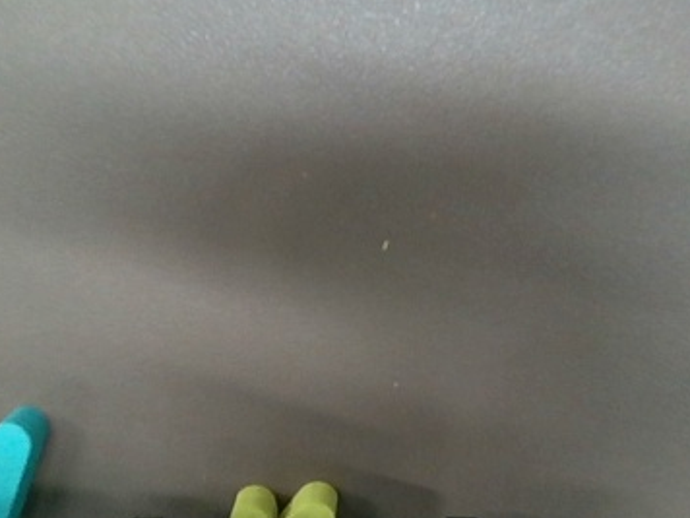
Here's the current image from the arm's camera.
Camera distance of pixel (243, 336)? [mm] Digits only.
151

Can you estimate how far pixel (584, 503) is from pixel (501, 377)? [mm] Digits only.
35

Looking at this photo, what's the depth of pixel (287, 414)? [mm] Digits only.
155

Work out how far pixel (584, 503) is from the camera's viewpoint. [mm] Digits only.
157

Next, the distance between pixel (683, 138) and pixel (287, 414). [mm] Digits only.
93

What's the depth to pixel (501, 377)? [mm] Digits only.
151

